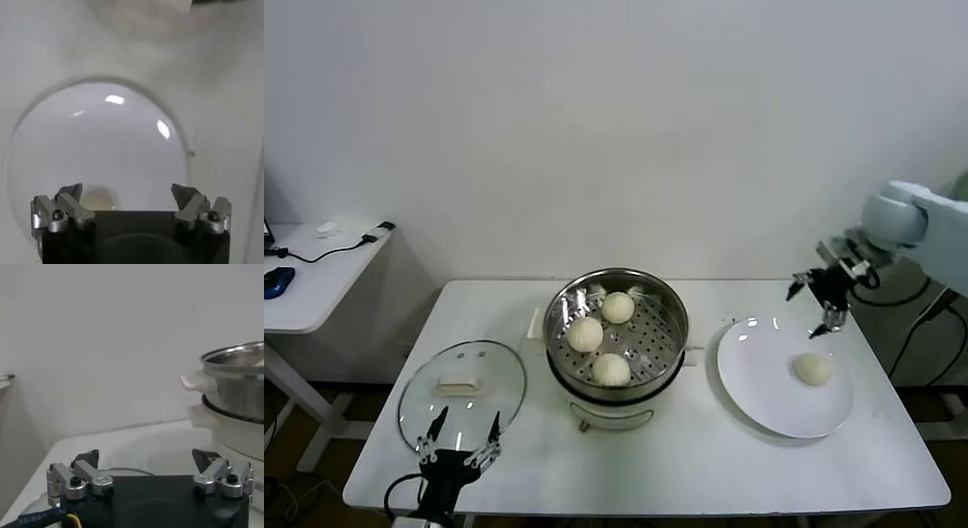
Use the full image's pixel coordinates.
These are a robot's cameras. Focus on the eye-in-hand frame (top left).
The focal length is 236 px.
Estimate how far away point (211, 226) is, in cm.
14.5
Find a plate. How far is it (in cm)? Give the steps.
Position in the image: (93, 136)
Edge pixels: (9, 158), (180, 141)
Size in pixels = sqrt((180 - 9)**2 + (158 - 141)**2) = 172 px
Actual size ~ 30.3 cm
Distance from the camera = focal length * actual size / size in pixels = 236 * 30.3 / 172 = 41.6 cm
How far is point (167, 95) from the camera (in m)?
0.451
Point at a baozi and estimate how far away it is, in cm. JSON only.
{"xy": [98, 198], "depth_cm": 42.2}
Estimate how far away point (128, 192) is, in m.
0.431
